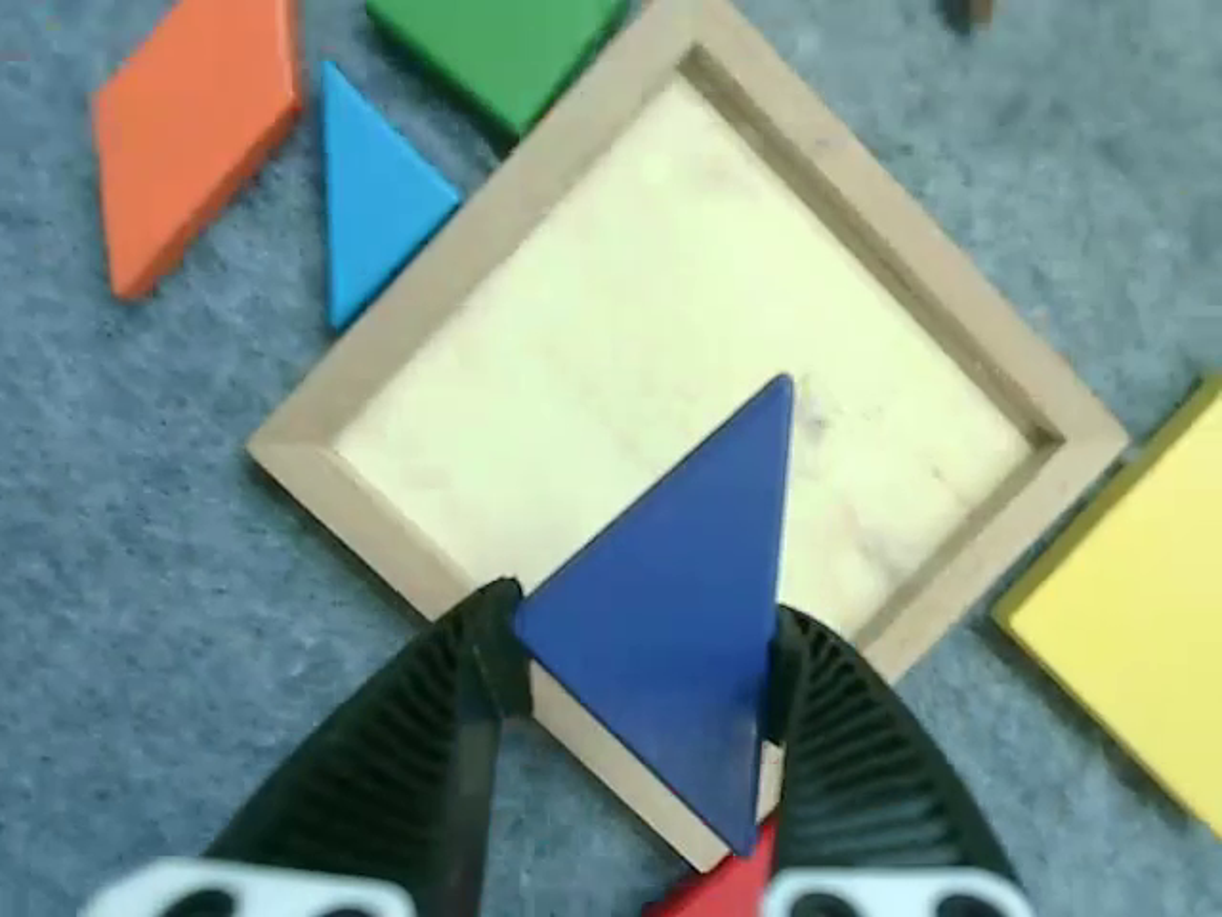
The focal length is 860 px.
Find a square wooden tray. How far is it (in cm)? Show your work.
Position in the image: (690, 237)
Edges: (466, 207), (929, 645)
Size in the image = √((929 - 466)² + (645 - 207)²) = 637 px
True size ≈ 12.3 cm
Distance from the camera = focal length × true size / size in the image = 860 × 12.3 / 637 = 16.6 cm
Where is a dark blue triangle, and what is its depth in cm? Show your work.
Position in the image: (655, 625)
Edges: (532, 594), (774, 616)
Size in the image = √((774 - 532)² + (616 - 594)²) = 243 px
True size ≈ 3.1 cm
Distance from the camera = focal length × true size / size in the image = 860 × 3.1 / 243 = 11.0 cm
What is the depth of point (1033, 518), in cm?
17.1
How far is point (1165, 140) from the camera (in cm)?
17.6
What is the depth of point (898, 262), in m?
0.164
